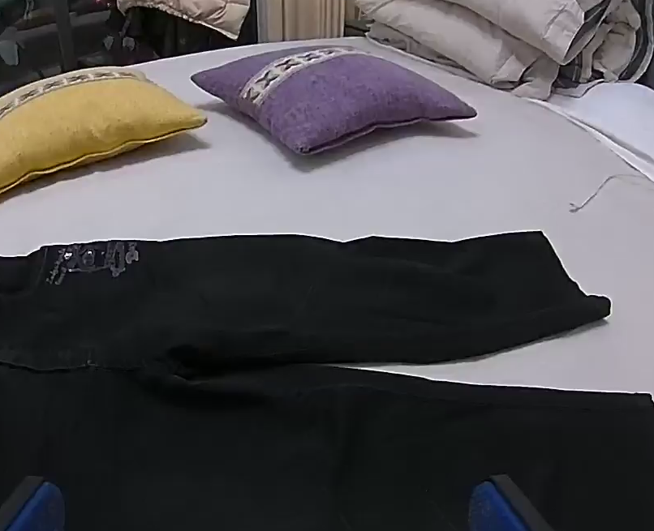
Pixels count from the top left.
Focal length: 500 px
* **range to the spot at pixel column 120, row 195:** 64.8 centimetres.
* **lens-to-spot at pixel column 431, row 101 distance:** 87.3 centimetres.
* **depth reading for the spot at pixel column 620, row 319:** 50.4 centimetres.
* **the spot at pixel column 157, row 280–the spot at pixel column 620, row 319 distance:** 50.8 centimetres.
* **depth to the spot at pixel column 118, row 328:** 40.1 centimetres.
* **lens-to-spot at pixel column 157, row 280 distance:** 46.5 centimetres.
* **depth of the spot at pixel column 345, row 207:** 64.4 centimetres.
